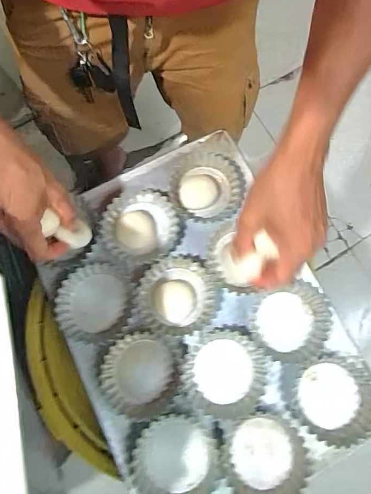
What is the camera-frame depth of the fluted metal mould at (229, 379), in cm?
46.0
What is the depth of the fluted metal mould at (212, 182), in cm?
51.8
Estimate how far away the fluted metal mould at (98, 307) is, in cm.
48.4
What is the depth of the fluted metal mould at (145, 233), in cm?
50.1
